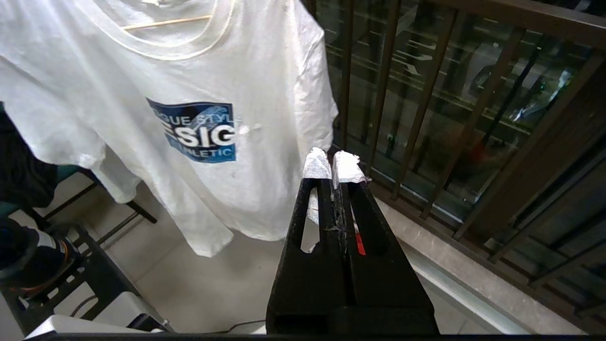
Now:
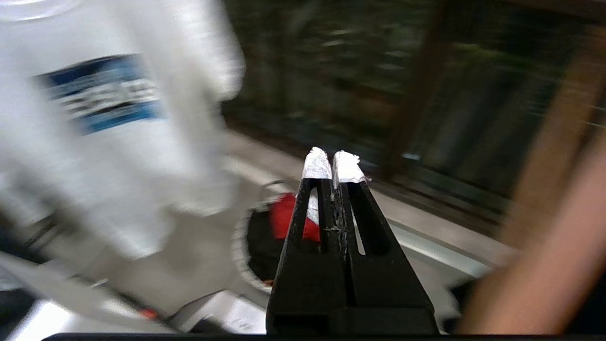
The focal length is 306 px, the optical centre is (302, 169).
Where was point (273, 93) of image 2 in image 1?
[363, 126]
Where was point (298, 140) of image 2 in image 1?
[379, 178]
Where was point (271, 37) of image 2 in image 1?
[375, 73]
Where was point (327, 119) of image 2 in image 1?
[417, 165]
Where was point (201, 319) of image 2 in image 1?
out of view
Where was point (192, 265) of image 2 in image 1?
[248, 277]
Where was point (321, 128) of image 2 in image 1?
[407, 172]
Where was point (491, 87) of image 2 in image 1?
out of view
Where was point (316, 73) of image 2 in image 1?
[417, 117]
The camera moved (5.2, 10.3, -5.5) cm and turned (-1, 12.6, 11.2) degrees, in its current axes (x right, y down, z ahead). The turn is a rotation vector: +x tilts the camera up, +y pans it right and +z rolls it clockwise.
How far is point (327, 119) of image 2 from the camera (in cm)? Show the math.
Same point in image 1: (417, 165)
Lens distortion: small
Without the rotation = (417, 165) rotated by (1, -12.6, -11.2) degrees = (342, 145)
Shift in y = 145 - 119 = 26 px
Pixels from centre = 145 - 169 = -24 px
Depth = (focal length * move down - pixels from centre * move ahead) / shift = (306 * 10.3 - (-24) * (-5.5)) / 26 = (3151.8 - 132) / 26 = 3019.8 / 26 = 116.1 cm
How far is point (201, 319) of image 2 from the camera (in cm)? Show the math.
Same point in image 1: out of view, so can't triangulate
Depth by eye ≈ 102.1 cm
